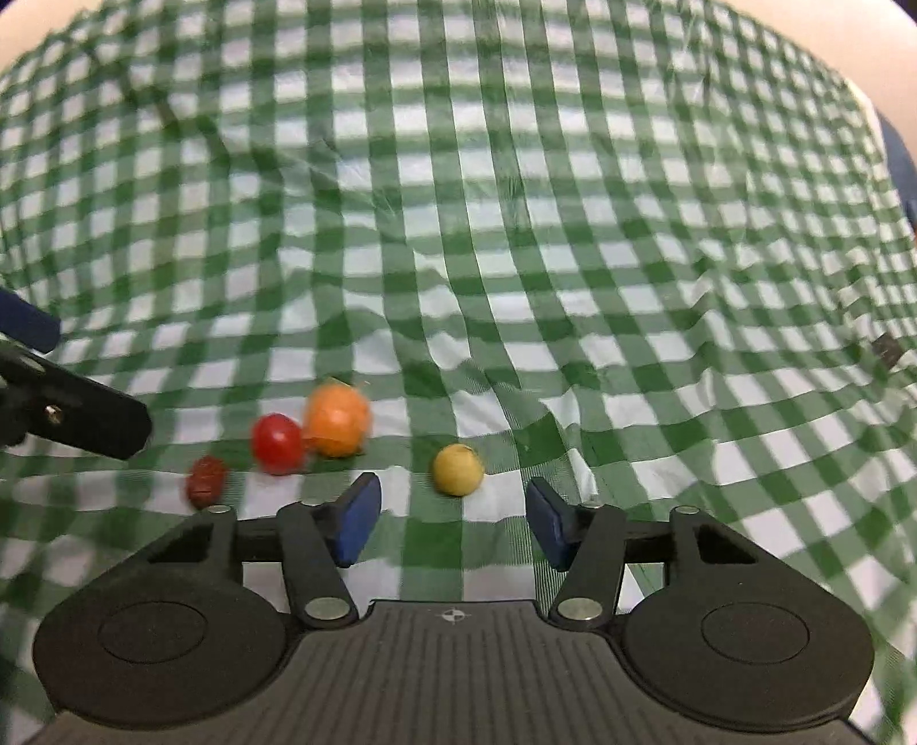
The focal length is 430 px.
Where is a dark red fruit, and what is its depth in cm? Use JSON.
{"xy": [207, 481], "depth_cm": 19.1}
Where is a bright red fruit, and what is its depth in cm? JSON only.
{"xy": [278, 443], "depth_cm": 20.5}
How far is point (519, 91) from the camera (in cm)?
38.6
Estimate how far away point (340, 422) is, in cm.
21.3
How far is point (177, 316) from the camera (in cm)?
33.1
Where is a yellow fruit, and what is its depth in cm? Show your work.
Position in the image: (458, 469)
Endpoints: (447, 445), (467, 495)
Size in pixels = √((467 − 447)² + (495 − 445)²) = 54 px
Real size ≈ 2.6 cm
Distance = focal length × real size ÷ size in pixels = 430 × 2.6 ÷ 54 = 20.7 cm
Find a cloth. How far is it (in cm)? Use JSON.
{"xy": [516, 228], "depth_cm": 39.2}
